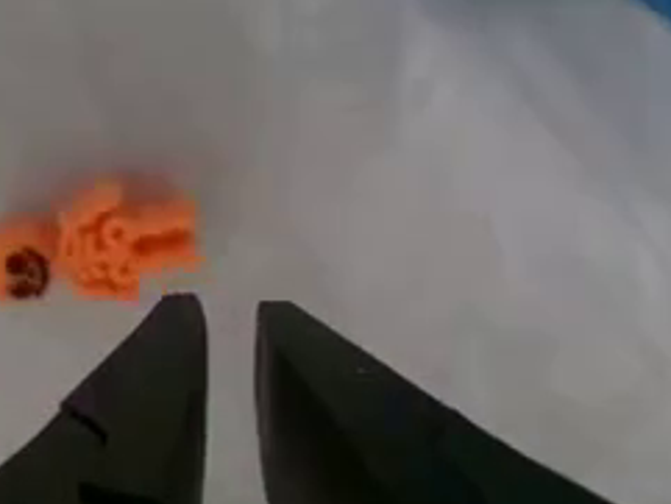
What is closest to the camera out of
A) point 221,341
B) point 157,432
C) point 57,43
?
point 157,432

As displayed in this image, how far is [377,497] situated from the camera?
0.220 ft

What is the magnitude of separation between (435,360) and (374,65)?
0.06m

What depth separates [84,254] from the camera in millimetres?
140

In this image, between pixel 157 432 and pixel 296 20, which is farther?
pixel 296 20

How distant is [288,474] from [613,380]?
104mm

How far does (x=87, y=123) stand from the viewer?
136 mm

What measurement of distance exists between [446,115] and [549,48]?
0.02m

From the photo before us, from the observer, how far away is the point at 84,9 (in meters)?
0.13

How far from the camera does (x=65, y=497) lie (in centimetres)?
5.9

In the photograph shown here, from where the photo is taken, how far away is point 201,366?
0.282ft

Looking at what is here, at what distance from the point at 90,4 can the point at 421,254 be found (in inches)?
2.75

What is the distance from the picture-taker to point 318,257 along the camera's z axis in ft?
0.51

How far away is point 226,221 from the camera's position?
0.487 feet

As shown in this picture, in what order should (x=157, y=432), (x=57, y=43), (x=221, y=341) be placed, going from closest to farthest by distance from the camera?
1. (x=157, y=432)
2. (x=57, y=43)
3. (x=221, y=341)

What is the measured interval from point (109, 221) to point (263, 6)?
4.1 cm

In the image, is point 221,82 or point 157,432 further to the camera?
point 221,82

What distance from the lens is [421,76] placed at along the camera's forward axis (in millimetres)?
148

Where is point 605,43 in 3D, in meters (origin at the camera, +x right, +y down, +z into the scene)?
(0.042, -0.034, 0.154)

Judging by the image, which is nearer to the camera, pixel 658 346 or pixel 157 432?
pixel 157 432

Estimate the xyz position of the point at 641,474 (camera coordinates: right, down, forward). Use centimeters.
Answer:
(5.6, 4.2, 18.9)

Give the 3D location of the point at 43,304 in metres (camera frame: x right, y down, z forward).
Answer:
(-0.049, 0.009, 0.146)

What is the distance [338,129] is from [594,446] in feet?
0.27
